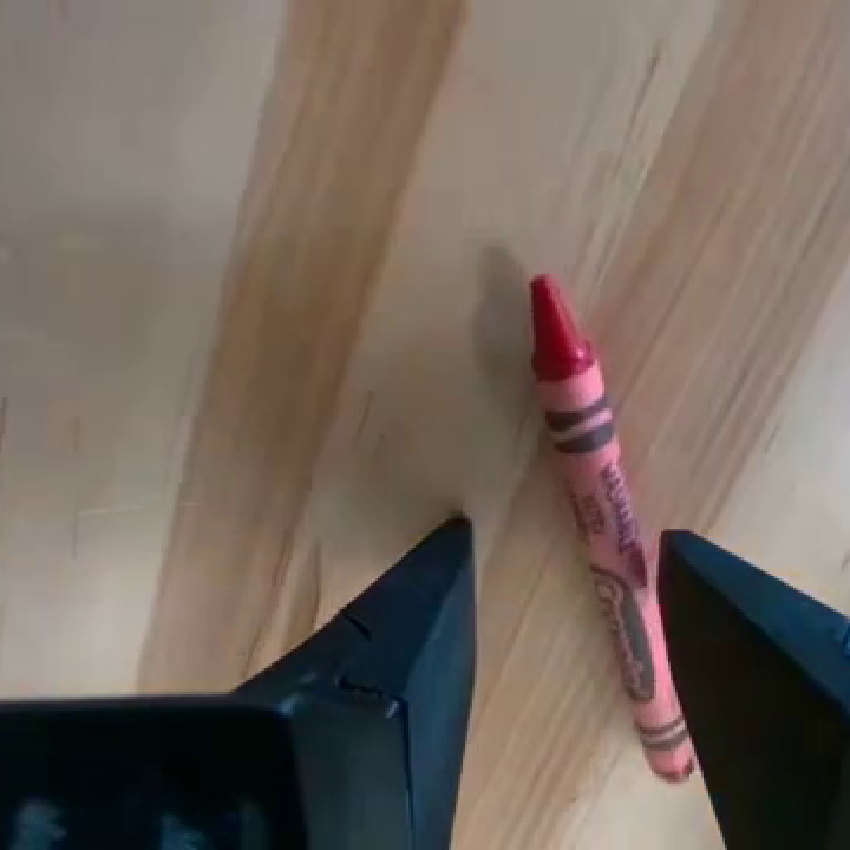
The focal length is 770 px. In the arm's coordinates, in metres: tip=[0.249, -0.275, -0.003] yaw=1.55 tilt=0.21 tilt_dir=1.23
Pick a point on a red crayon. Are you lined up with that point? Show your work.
Red crayon: pixel (605, 525)
Spot straight below the gripper: (589, 551)
Gap right in the image ≈ 0.003 m
Gap up in the image ≈ 0.005 m
Image right, in the arm's axes = (cos(yaw), sin(yaw)) = (cos(1.55), sin(1.55)) = (0.021, 1.000)
Image up, in the arm's axes = (-sin(yaw), cos(yaw)) = (-1.000, 0.021)
Move = gap right × image right + gap up × image up = 0.003 × (0.021, 1.000) + 0.005 × (-1.000, 0.021) = (-0.005, 0.003) m
New position = tip + move = (0.249, -0.275) + (-0.005, 0.003) = (0.244, -0.272) m
Length of the move = √((-0.005)² + 0.003²) = 0.006 m
Lined up (within 0.02 m)? 0.006 < 0.02, so yes
